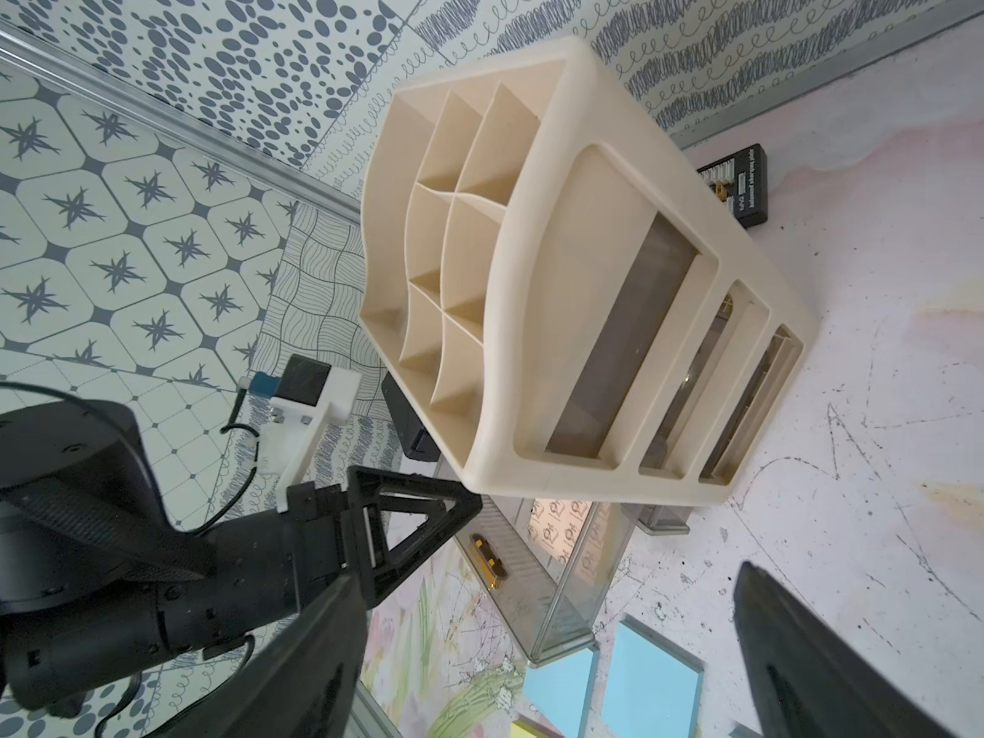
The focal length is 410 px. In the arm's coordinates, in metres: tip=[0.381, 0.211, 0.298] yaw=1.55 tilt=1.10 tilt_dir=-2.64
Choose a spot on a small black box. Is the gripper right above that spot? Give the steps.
Small black box: at (738, 186)
Where the gripper would land: (835, 576)
Offset right in the image ≈ 0.002 m
Offset up in the image ≈ 0.302 m
Image right, in the arm's axes = (cos(yaw), sin(yaw)) = (cos(1.55), sin(1.55)) = (0.021, 1.000)
Image up, in the arm's axes = (-sin(yaw), cos(yaw)) = (-1.000, 0.021)
Move = offset right × image right + offset up × image up = 0.002 × (0.021, 1.000) + 0.302 × (-1.000, 0.021) = (-0.302, 0.008) m
Goal = tip + move = (0.381, 0.211) + (-0.302, 0.008) = (0.079, 0.219) m
Length of the move = √((-0.302)² + 0.008²) = 0.302 m
Lined up (within 0.02 m)? 0.302 ≥ 0.02, so no
